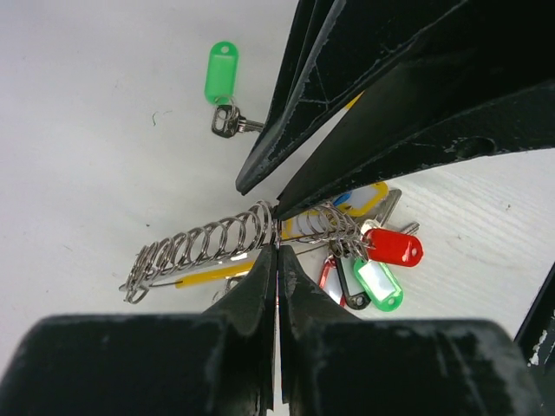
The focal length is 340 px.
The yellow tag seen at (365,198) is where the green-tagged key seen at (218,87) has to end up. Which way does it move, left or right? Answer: Right
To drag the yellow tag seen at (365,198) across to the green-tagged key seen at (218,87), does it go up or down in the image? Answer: Up
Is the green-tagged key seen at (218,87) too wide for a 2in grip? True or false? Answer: False
